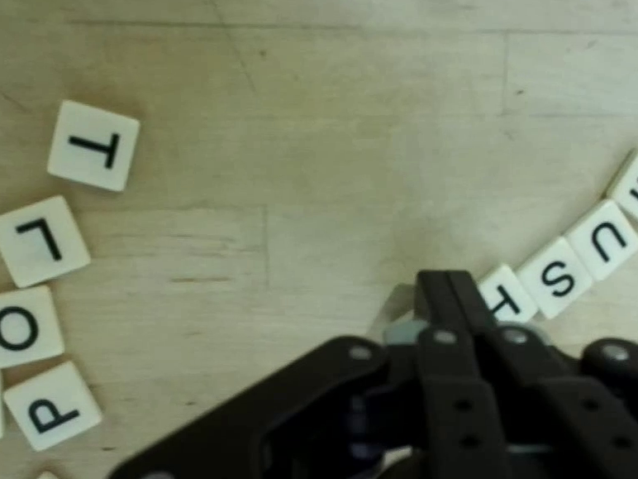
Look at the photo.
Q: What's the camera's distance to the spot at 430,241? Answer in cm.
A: Estimated at 17.4 cm.
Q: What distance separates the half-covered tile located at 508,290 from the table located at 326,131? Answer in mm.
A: Approximately 71 mm.
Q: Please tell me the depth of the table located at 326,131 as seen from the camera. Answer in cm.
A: It's 16.5 cm away.
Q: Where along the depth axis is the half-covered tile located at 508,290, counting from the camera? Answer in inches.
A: It's 7.0 in away.
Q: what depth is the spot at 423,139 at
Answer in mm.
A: It's roughly 170 mm from the lens.
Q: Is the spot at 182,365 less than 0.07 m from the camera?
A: Nope
